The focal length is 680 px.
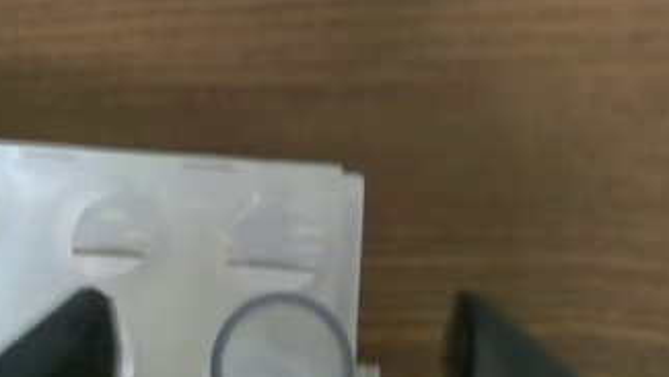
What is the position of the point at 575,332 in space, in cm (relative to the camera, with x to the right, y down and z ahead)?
(7.1, 4.2, 21.3)

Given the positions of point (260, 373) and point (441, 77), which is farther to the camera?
point (441, 77)

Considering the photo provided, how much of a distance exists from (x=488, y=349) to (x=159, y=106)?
172mm

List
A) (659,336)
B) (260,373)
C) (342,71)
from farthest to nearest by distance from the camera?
(342,71) > (659,336) > (260,373)

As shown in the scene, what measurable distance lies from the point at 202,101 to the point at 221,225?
11.6 centimetres

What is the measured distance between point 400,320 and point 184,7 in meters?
0.135

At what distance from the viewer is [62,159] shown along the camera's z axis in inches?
4.99

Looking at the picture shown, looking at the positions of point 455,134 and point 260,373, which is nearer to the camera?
point 260,373

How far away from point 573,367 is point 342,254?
115mm

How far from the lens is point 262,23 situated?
24.3cm

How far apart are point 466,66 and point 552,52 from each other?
0.031m

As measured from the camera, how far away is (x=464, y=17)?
24.6 centimetres

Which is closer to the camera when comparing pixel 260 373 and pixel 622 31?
pixel 260 373

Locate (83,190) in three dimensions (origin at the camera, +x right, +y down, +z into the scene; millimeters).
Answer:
(-48, 0, 126)

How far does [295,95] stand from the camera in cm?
23.4

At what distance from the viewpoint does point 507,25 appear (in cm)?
24.5

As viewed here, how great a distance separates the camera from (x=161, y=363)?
11.9 cm

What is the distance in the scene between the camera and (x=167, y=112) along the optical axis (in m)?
0.230

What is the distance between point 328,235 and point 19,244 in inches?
2.28

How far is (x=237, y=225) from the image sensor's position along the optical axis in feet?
0.412

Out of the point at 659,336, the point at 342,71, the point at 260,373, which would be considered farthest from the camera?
the point at 342,71

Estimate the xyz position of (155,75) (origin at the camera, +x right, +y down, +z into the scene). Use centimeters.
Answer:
(-6.4, -4.1, 23.5)

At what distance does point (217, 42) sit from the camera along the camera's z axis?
23.9 centimetres
